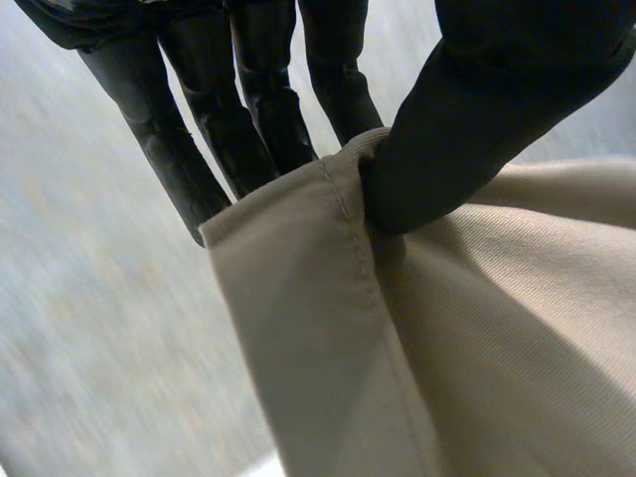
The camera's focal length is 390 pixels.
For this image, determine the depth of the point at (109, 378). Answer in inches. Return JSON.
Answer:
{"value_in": 25.9}
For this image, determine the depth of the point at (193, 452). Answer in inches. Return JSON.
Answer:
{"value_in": 26.8}
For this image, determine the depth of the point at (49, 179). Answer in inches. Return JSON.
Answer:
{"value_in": 25.8}
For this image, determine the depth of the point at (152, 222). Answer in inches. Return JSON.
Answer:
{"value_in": 27.3}
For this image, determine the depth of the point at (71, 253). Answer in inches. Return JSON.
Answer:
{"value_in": 25.9}
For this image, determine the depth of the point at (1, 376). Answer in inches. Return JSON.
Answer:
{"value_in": 24.4}
